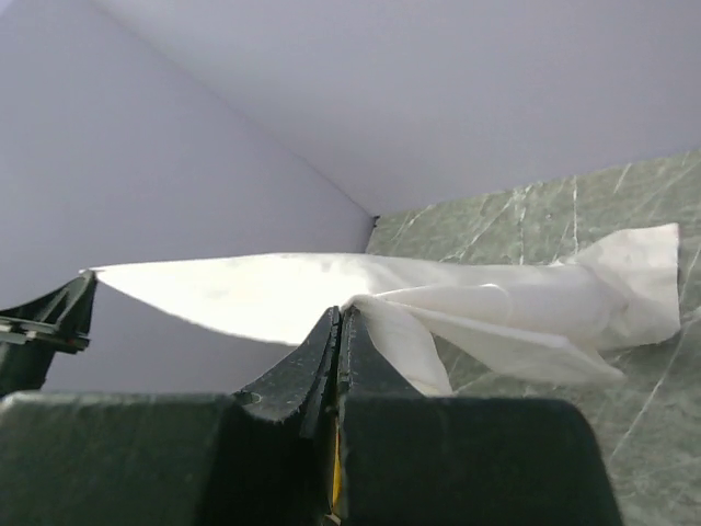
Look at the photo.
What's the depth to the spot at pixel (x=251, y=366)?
about 98.6 cm
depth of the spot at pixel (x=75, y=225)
about 77.6 cm
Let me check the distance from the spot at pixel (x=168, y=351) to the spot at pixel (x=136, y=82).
about 54.5 cm
